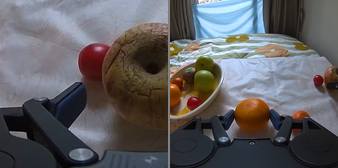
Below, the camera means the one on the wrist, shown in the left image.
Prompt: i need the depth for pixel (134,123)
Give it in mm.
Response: About 145 mm.

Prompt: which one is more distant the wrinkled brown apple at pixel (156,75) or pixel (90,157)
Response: The wrinkled brown apple at pixel (156,75).

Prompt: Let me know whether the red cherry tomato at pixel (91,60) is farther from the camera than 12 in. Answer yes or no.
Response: No.

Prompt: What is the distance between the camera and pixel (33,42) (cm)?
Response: About 23.4 cm.

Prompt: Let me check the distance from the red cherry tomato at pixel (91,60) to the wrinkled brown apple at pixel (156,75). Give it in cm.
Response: About 6.9 cm.

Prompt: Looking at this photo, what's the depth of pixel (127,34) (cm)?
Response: About 14.7 cm.

